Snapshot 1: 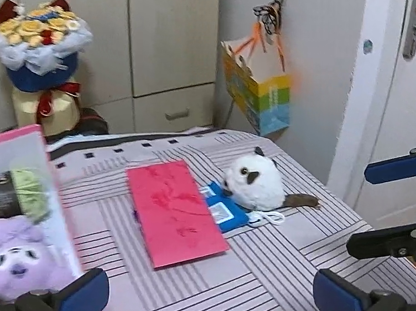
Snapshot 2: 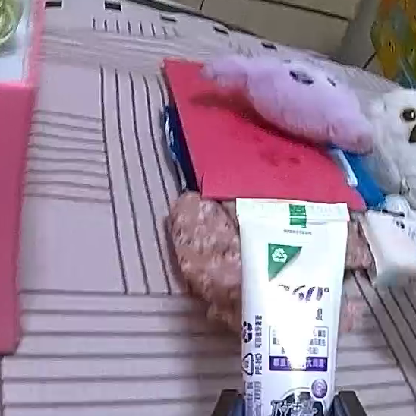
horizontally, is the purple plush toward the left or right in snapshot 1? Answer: Left
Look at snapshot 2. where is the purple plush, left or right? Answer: Right
